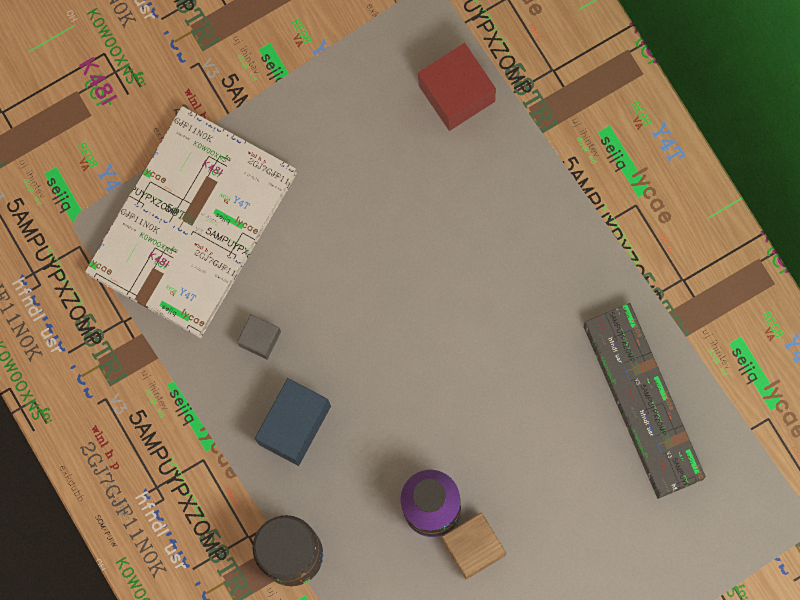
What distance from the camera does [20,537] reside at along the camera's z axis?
11.670ft

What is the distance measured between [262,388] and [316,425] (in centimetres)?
7.8

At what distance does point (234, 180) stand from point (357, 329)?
0.627ft

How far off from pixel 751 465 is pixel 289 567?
46.7cm

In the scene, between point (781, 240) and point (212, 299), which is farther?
point (781, 240)

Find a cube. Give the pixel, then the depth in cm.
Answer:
(258,336), 262.6 cm

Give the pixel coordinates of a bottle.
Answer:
(431, 503)

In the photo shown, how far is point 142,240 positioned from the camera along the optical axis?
2.655 metres

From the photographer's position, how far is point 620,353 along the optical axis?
102.69 inches

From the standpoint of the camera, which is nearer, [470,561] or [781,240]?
[470,561]

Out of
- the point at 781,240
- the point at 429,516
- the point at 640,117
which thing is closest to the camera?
the point at 429,516

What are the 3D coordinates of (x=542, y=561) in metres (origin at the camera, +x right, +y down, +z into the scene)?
(0.138, 0.254, 2.613)

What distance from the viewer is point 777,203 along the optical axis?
10.459ft

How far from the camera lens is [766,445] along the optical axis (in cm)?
262.6

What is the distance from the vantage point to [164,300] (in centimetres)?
264.5

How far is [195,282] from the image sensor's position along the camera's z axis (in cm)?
264.7

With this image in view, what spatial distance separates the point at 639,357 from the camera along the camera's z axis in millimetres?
2607

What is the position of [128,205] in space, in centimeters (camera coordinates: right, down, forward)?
(-26.8, -9.3, 266.2)

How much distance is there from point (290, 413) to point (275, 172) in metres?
0.248
